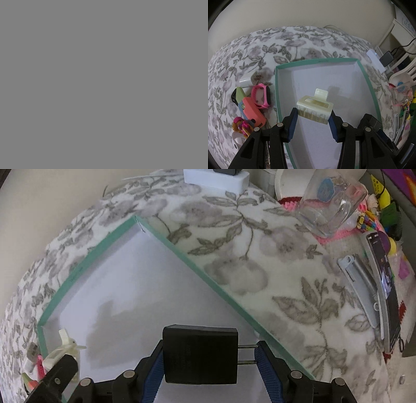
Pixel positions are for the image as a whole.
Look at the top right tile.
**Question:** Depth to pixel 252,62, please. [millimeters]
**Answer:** Looks like 196 mm.

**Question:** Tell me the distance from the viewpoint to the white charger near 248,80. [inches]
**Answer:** 5.5 in from the camera.

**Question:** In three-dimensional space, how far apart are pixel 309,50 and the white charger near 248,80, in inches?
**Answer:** Approximately 7.5 in.

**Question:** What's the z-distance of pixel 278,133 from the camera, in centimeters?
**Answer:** Estimated at 6.1 cm.

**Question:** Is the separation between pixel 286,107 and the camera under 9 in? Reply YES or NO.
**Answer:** YES.

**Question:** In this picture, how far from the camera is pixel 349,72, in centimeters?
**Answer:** Roughly 21.0 cm from the viewpoint.

